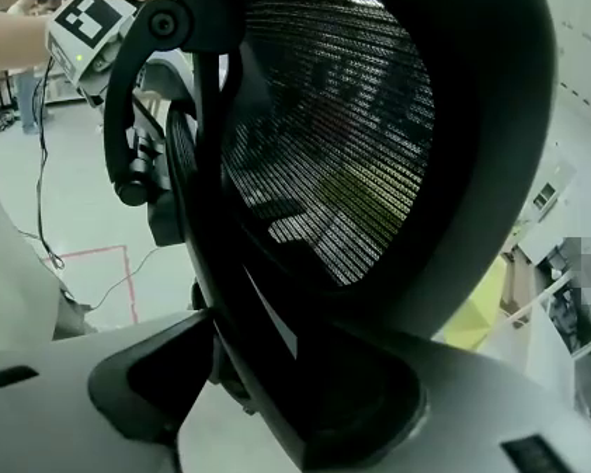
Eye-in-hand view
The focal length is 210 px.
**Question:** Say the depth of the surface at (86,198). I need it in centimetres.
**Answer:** 115.2 cm

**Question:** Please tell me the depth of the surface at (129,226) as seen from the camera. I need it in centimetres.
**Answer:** 118.0 cm

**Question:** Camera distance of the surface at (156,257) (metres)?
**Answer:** 1.131 m

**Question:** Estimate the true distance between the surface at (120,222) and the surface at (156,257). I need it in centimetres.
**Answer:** 42.9 cm

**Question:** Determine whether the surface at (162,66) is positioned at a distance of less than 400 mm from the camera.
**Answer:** Yes

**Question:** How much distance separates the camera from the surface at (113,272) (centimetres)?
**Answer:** 96.0 cm

